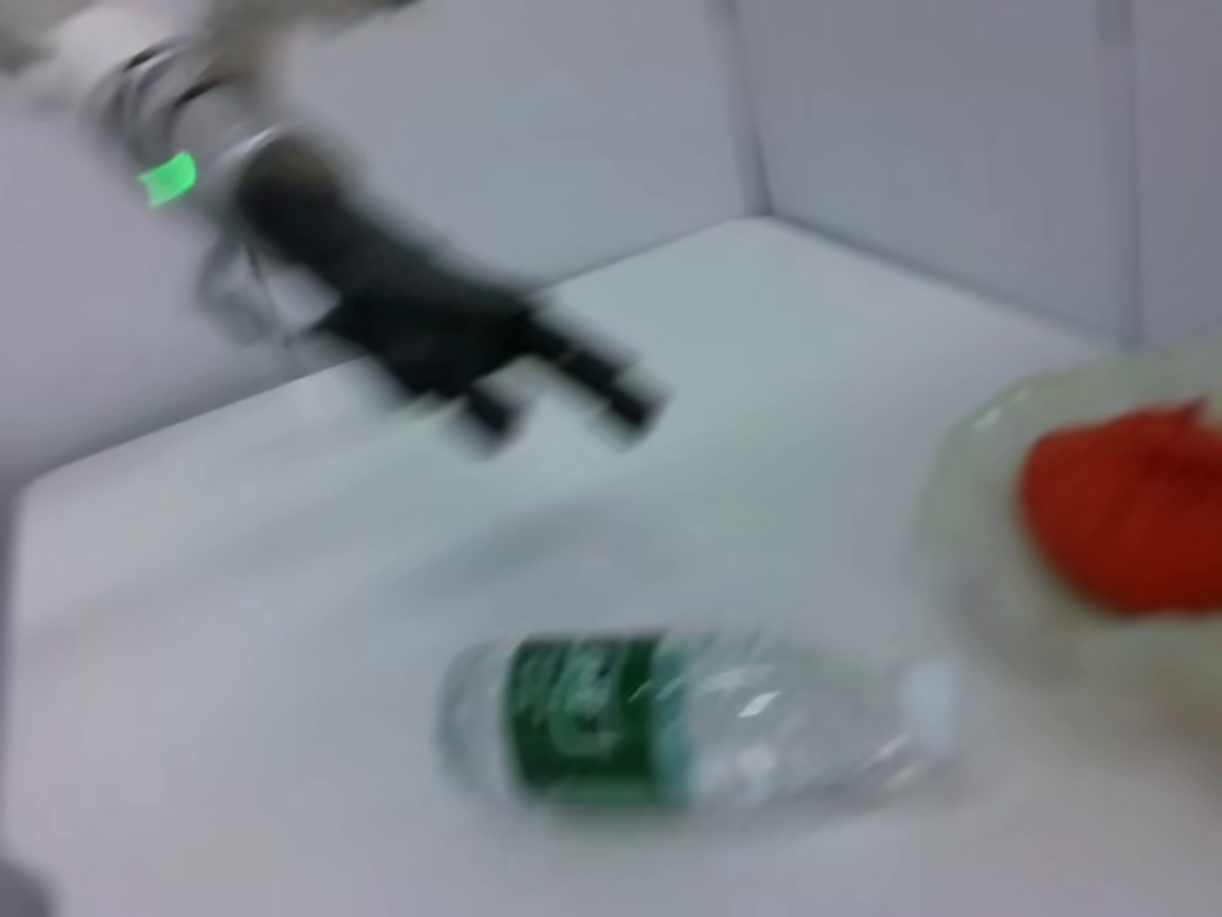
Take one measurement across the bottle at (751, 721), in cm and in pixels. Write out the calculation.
Actual span ≈ 18.6 cm
Endpoints: (440, 712), (955, 727)
Span in the image = √((955 - 440)² + (727 - 712)²) = 515 px
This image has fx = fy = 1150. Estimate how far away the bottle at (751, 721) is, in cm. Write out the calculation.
Depth = focal length × actual span / span in the image = 1150 × 18.6 / 515 = 41.5 cm
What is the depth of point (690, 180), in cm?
95.3
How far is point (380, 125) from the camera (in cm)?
82.5
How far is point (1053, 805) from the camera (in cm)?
38.1
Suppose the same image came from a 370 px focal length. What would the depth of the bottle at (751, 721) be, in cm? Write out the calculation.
Depth = focal length × actual span / span in the image = 370 × 18.6 / 515 = 13.4 cm
